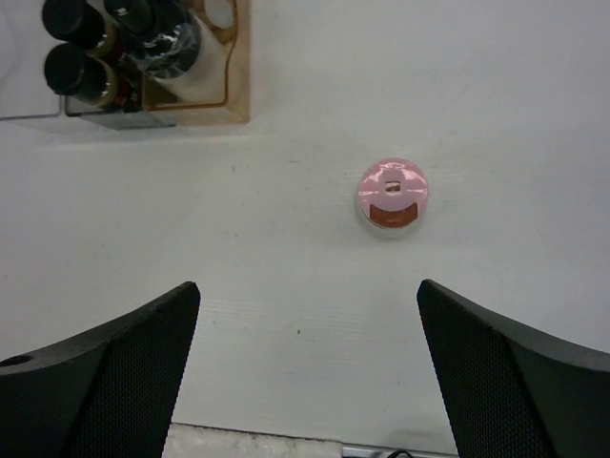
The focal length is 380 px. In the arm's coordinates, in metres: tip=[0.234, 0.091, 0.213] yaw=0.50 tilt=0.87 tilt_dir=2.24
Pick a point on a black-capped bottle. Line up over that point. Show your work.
Black-capped bottle: pixel (77, 75)
Spot straight below the gripper: (354, 249)
Offset right in the picture ~ -0.207 m
Offset up in the picture ~ 0.139 m
Picture right, in the arm's axes = (cos(yaw), sin(yaw)) = (cos(0.50), sin(0.50)) = (0.878, 0.479)
Picture up, in the arm's axes = (-sin(yaw), cos(yaw)) = (-0.479, 0.878)
Move = offset right * picture right + offset up * picture up = -0.207 * (0.878, 0.479) + 0.139 * (-0.479, 0.878) = (-0.248, 0.023) m
Target = tip + move = (0.234, 0.091) + (-0.248, 0.023) = (-0.014, 0.114) m
Distance to move = sqrt((-0.248)**2 + 0.023**2) = 0.249 m
Already lined up (within 0.02 m)? 0.249 >= 0.02, so no
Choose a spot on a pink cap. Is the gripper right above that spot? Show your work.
Pink cap: pixel (393, 190)
Spot straight below the gripper: (354, 249)
Offset right in the picture ~ 0.034 m
Offset up in the picture ~ 0.045 m
Picture right, in the arm's axes = (cos(yaw), sin(yaw)) = (cos(0.50), sin(0.50)) = (0.878, 0.479)
Picture up, in the arm's axes = (-sin(yaw), cos(yaw)) = (-0.479, 0.878)
Move = offset right * picture right + offset up * picture up = 0.034 * (0.878, 0.479) + 0.045 * (-0.479, 0.878) = (0.008, 0.056) m
Target = tip + move = (0.234, 0.091) + (0.008, 0.056) = (0.242, 0.147) m
Distance to move = sqrt(0.008**2 + 0.056**2) = 0.057 m
Lined up (within 0.02 m)? 0.057 >= 0.02, so no
